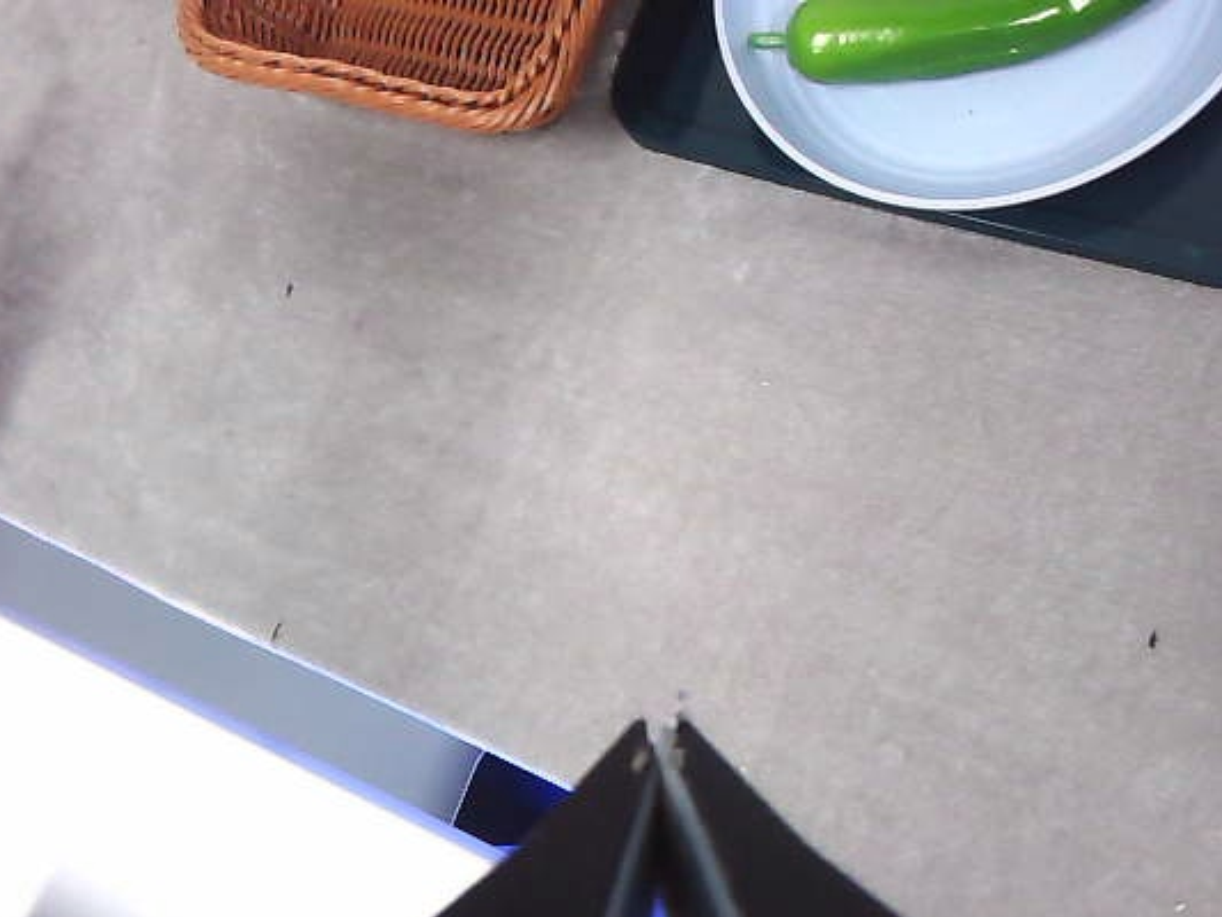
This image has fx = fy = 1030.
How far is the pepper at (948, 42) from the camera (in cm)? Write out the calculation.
True span ≈ 12.1 cm
Opposite edges: (750, 42), (1078, 42)
Apparent span = 1078 − 750 = 328 px
Depth = focal length × true span / apparent span = 1030 × 12.1 / 328 = 38.0 cm
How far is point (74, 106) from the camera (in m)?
0.549
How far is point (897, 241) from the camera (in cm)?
39.8
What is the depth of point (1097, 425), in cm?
36.4
